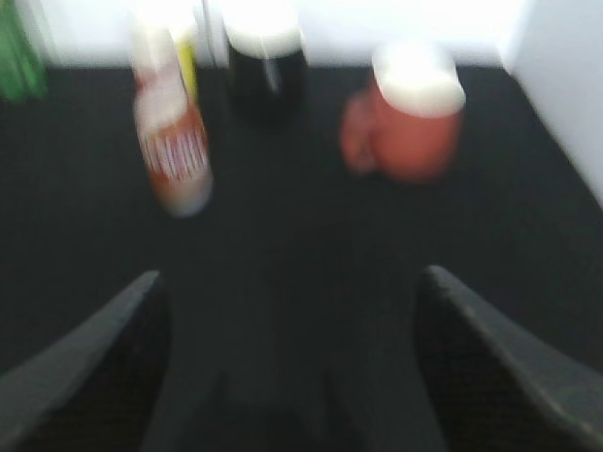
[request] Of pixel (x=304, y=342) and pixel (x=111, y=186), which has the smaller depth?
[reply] pixel (x=304, y=342)
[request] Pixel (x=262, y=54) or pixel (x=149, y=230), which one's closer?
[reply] pixel (x=149, y=230)
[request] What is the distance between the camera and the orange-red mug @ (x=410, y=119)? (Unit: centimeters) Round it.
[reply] 37cm
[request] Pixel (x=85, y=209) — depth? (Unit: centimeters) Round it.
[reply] 38cm
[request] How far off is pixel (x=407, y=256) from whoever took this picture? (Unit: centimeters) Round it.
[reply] 34cm
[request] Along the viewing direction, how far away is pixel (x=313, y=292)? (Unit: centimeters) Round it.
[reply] 32cm
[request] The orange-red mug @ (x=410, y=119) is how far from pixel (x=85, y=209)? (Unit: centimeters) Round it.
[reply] 26cm
